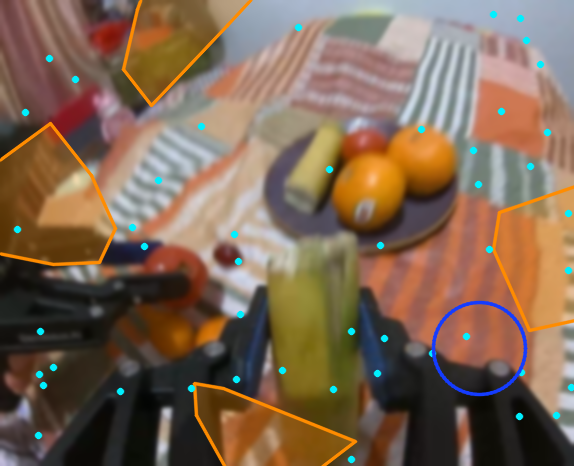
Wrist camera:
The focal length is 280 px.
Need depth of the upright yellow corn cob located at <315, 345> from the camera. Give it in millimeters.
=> Its depth is about 89 mm.
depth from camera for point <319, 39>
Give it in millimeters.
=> Its depth is about 448 mm.
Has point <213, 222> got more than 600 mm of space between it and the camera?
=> no
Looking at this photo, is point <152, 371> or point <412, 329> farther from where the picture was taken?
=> Farther: point <412, 329>
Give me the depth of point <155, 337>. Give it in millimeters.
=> Around 183 mm.
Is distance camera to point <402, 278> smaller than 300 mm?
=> yes
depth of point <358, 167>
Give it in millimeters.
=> About 214 mm.
